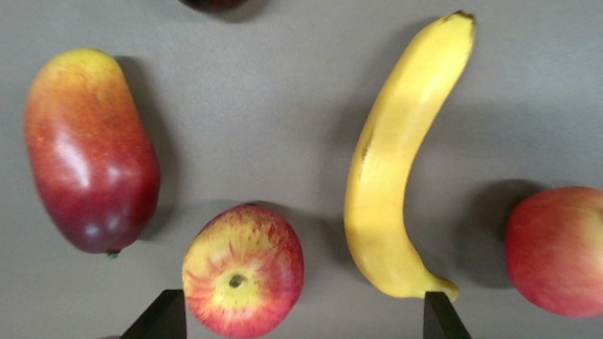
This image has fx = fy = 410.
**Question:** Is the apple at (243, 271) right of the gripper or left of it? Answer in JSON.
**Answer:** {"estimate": "left"}

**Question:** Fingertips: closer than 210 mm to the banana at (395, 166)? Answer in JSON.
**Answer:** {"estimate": true}

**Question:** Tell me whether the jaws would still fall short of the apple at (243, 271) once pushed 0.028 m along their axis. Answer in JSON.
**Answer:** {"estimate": true}

